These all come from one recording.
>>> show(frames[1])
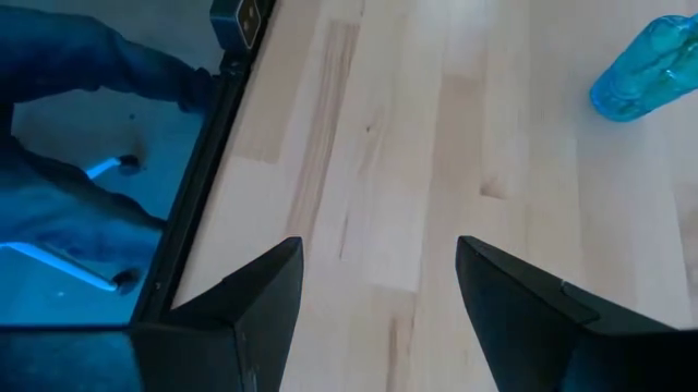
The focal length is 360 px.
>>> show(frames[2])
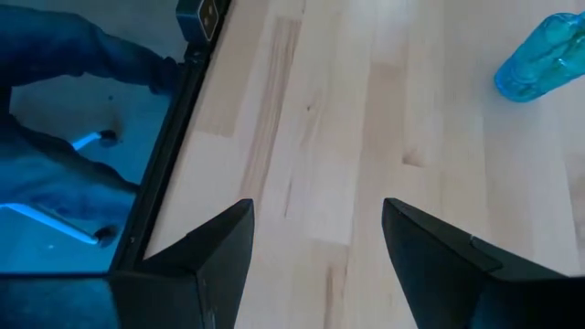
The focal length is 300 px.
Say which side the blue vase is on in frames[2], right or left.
right
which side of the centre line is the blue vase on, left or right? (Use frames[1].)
right
